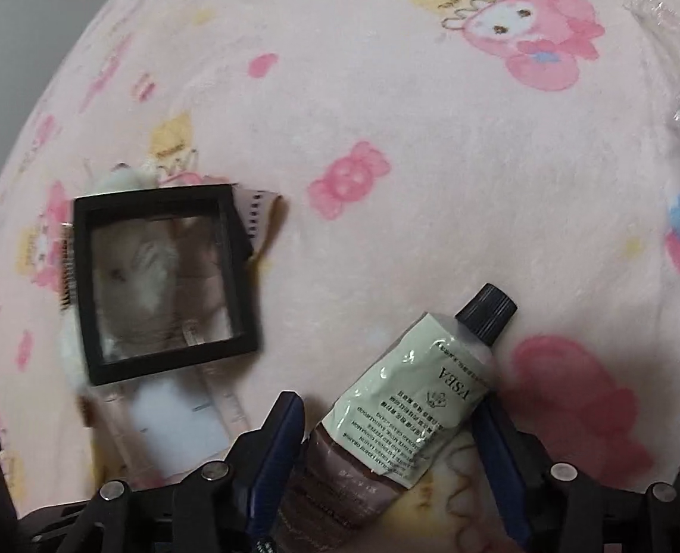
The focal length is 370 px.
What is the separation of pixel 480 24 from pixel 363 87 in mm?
65

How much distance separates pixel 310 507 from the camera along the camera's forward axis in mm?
98

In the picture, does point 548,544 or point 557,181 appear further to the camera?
point 557,181

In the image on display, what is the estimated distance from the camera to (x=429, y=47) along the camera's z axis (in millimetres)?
137

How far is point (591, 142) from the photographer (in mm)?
102

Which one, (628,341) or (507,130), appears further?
(507,130)

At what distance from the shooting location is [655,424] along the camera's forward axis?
74mm

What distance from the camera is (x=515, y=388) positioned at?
0.10 m

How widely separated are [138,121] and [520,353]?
0.24m

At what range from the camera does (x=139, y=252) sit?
128 millimetres

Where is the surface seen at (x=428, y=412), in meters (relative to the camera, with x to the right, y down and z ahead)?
(0.023, 0.037, 0.093)

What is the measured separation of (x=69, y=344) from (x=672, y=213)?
0.809 feet

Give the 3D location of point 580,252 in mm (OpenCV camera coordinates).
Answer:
(74, -9, 97)

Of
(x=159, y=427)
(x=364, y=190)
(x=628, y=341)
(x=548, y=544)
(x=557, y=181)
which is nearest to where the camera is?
(x=548, y=544)

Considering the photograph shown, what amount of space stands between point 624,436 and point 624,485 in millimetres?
17

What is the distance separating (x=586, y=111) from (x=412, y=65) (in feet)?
0.24

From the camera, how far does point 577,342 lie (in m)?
0.09

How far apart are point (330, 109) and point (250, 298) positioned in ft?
0.27

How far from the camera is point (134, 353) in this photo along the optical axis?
0.397ft

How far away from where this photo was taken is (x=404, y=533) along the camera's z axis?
98 millimetres

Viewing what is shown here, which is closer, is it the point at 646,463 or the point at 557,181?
the point at 646,463

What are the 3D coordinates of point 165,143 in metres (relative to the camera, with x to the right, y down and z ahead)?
(-0.099, -0.075, 0.181)

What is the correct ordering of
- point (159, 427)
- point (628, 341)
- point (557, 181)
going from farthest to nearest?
point (159, 427)
point (557, 181)
point (628, 341)
